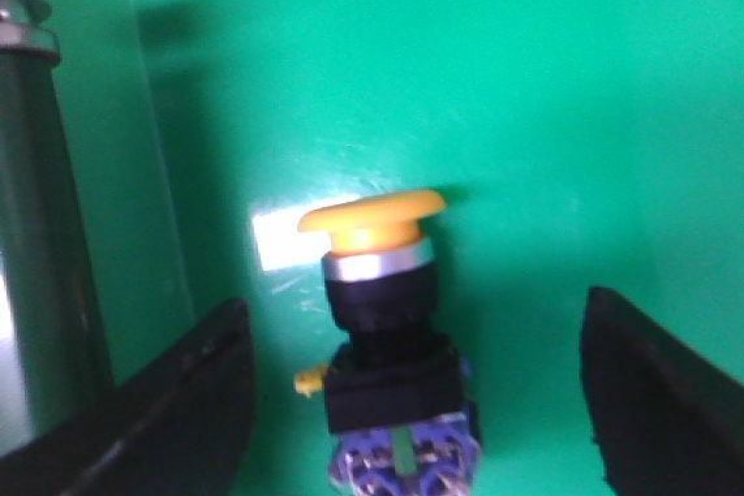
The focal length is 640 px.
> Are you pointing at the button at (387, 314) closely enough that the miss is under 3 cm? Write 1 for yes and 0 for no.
1
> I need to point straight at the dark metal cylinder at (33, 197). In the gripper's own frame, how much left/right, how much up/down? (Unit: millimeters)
left by 78 mm and up by 21 mm
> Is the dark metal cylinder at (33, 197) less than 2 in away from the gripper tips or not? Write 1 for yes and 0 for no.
0
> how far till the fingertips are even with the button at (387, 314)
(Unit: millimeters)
34 mm
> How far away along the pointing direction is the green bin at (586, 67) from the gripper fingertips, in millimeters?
89 mm
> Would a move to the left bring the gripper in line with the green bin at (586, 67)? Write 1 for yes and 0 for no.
0
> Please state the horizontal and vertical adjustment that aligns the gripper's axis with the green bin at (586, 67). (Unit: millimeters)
right by 47 mm and up by 33 mm
